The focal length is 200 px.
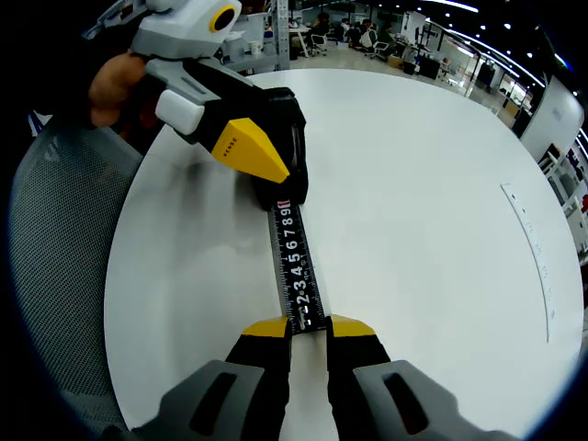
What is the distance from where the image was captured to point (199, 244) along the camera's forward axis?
153mm

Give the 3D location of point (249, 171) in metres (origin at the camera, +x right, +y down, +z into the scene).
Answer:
(-0.033, -0.035, 0.119)

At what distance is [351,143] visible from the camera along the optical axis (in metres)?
0.213

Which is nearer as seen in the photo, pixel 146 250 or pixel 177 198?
pixel 146 250

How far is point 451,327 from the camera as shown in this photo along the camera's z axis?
111 millimetres

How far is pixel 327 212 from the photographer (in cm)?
16.6

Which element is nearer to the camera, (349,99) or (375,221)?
(375,221)

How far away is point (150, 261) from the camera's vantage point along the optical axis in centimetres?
14.4

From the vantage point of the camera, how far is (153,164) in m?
0.215

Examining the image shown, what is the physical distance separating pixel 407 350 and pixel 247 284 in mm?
133

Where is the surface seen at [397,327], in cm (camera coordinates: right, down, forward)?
(7.1, 7.6, 11.7)

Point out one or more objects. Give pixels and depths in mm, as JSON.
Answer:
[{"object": "blade", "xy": [295, 261], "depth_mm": 128}, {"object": "case", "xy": [287, 138], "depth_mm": 127}]

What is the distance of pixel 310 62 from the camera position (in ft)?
8.580

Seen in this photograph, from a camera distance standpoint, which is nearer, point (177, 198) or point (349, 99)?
point (177, 198)

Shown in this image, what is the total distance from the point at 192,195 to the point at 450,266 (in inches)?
10.40

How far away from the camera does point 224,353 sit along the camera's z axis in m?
0.110

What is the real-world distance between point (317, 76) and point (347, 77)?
7.3cm

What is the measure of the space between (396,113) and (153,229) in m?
0.385
